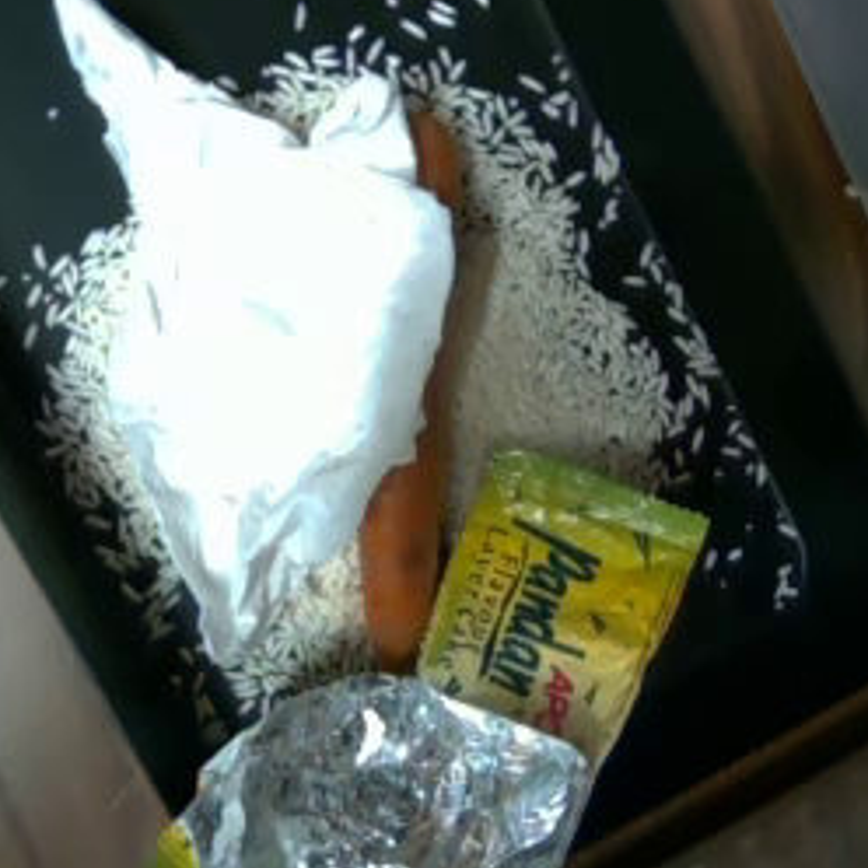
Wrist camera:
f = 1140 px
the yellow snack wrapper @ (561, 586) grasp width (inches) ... 2
